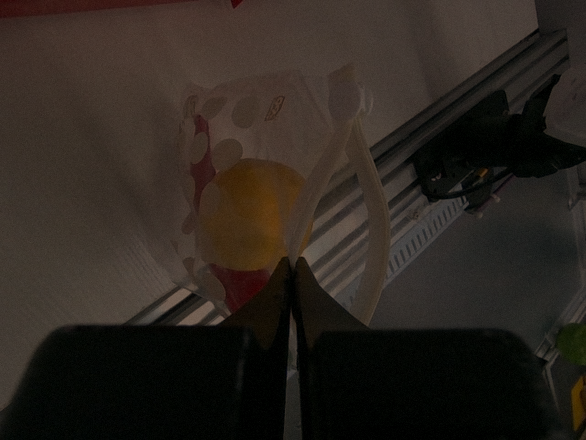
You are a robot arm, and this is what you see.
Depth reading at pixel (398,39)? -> 39.2 centimetres
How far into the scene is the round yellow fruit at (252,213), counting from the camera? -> 17.9 centimetres
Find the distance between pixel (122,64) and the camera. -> 25.6 centimetres
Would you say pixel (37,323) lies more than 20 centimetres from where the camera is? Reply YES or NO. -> YES
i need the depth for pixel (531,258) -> 61.6 centimetres
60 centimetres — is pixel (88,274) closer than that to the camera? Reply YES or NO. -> YES
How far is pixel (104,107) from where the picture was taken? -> 25.3 centimetres
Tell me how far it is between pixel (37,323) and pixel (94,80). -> 17.5 centimetres
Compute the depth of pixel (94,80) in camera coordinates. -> 24.8 centimetres
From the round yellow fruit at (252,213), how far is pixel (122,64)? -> 16.9 centimetres
